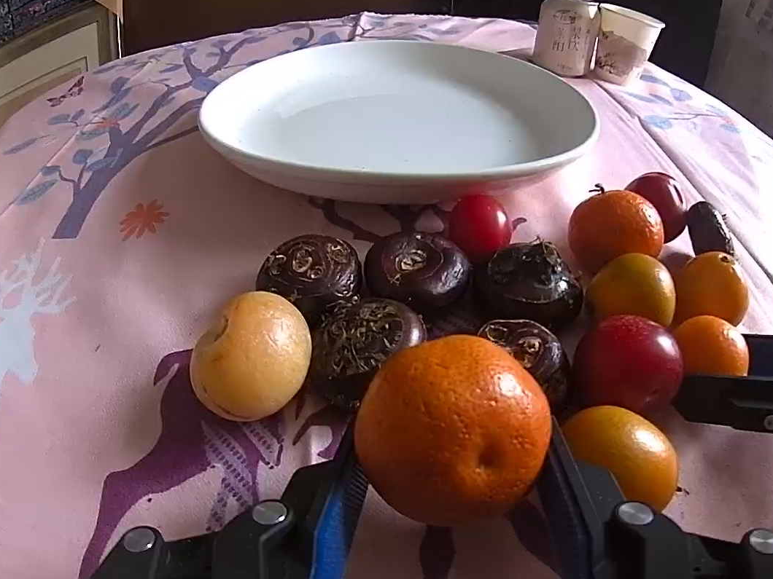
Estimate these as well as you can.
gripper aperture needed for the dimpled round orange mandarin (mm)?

43 millimetres

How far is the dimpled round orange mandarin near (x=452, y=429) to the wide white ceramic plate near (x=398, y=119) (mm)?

257 millimetres

